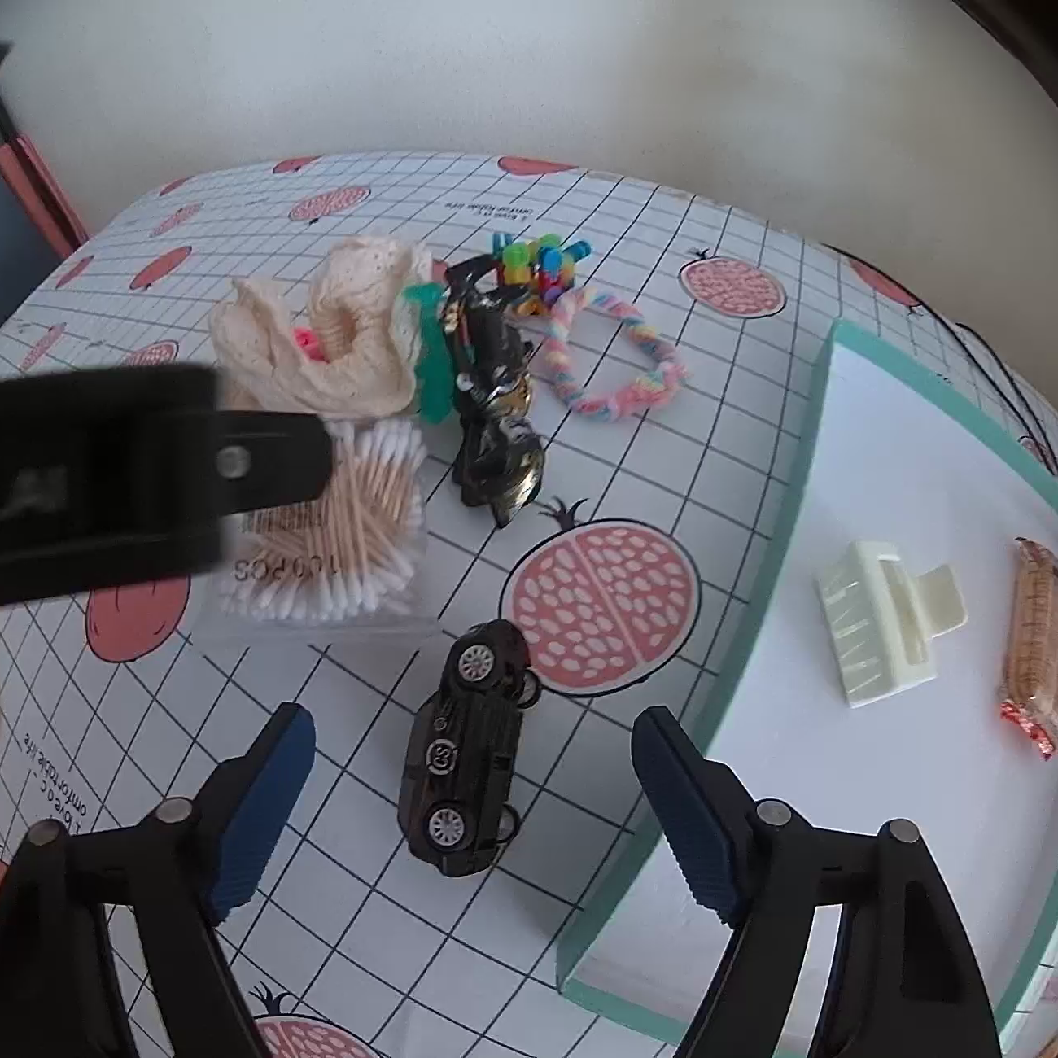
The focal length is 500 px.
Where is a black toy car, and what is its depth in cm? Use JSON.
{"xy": [464, 752], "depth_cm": 12.5}
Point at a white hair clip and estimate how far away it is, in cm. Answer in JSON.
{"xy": [882, 622], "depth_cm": 11.5}
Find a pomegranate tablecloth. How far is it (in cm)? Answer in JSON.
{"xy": [622, 243], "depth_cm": 25.0}
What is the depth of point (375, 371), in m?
0.17
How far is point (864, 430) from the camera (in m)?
0.17
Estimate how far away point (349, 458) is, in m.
0.17
